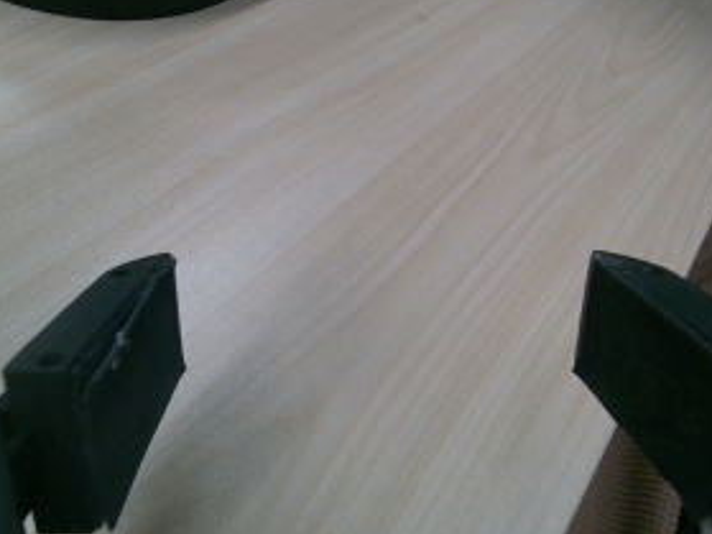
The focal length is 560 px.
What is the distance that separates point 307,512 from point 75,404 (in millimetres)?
87

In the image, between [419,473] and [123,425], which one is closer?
[123,425]

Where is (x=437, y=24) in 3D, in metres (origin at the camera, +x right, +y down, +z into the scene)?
(0.037, -0.110, 0.250)

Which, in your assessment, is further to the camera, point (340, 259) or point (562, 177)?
point (562, 177)

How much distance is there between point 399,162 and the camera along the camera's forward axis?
201 millimetres

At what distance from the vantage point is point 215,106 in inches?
7.35

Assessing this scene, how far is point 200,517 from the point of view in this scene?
12.8cm

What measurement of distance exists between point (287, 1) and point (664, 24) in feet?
0.74

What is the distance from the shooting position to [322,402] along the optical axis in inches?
5.92

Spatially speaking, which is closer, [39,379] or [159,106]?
[39,379]

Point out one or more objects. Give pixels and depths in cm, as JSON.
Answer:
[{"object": "bare tabletop", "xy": [399, 200], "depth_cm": 19.2}]

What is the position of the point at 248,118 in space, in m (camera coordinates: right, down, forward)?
(-0.037, -0.051, 0.188)

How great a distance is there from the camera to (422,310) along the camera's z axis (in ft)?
0.57

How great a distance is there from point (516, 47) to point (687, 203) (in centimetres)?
10.2

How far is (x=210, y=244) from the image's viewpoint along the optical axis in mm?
162

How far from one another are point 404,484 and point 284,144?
0.11 meters

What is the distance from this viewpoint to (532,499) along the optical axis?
6.16 inches

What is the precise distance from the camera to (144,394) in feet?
0.27
